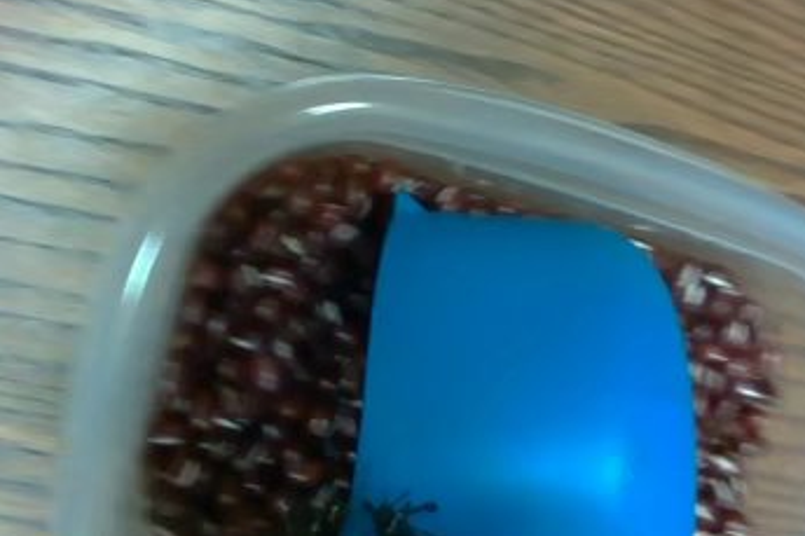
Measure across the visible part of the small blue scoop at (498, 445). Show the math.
Real size ≈ 4.8 cm
Opposite edges: (362, 431), (692, 467)
Apparent size = √((692 - 362)² + (467 - 431)²) = 332 px
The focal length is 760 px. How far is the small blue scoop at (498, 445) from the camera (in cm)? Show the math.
Distance = focal length · real size / apparent size = 760 · 4.8 / 332 = 11.0 cm
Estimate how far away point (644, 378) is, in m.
0.11
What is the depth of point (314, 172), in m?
0.15
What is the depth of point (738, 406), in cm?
17.4
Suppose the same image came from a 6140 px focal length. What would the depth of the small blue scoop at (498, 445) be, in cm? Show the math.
Distance = focal length · real size / apparent size = 6140 · 4.8 / 332 = 88.8 cm
